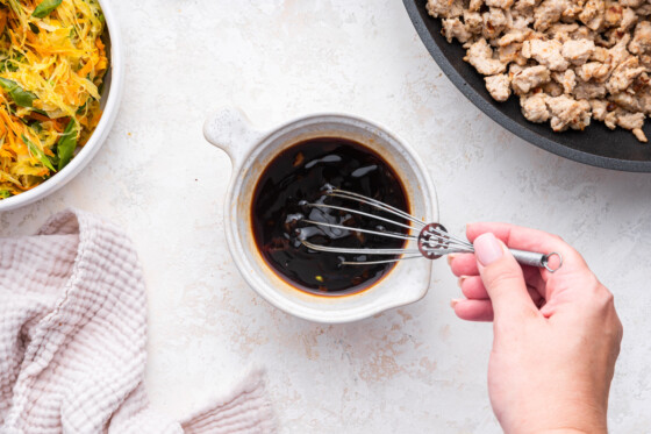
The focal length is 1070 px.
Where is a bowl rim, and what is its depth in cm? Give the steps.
Position in the image: (259, 279)
Edge pixels: (297, 317), (343, 112)
Span in the image = sqrt((343 - 297)**2 + (317 - 112)**2) = 210 px
Real span ~ 13.0 cm
Distance = focal length * real span / span in the image = 1070 * 13.0 / 210 = 66.2 cm
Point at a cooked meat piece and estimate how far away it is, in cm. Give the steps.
Position in the image: (484, 58)
Edge pixels: (470, 45), (501, 72)
Span in the image = sqrt((501 - 470)**2 + (72 - 45)**2) = 41 px
Real span ~ 2.6 cm
Distance = focal length * real span / span in the image = 1070 * 2.6 / 41 = 67.9 cm
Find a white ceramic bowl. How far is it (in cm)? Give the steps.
Position in the image: (241, 199)
Edge pixels: (217, 113), (413, 301)
Span in the image = sqrt((413 - 217)**2 + (301 - 113)**2) = 272 px
Real span ~ 17.0 cm
Distance = focal length * real span / span in the image = 1070 * 17.0 / 272 = 66.9 cm
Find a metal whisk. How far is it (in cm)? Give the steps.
Position in the image: (424, 235)
Edge pixels: (301, 219), (562, 263)
Span in the image = sqrt((562 - 301)**2 + (263 - 219)**2) = 265 px
Real span ~ 16.1 cm
Distance = focal length * real span / span in the image = 1070 * 16.1 / 265 = 65.0 cm
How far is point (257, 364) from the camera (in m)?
0.722
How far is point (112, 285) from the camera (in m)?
0.714
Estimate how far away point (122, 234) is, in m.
0.717
